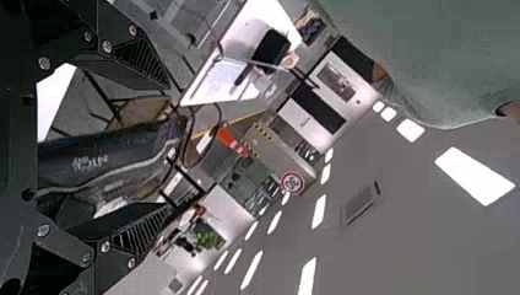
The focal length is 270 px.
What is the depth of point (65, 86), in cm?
50.8
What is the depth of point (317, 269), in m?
3.767
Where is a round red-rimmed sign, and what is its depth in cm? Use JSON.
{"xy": [293, 182], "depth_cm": 503.8}
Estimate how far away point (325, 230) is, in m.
4.522
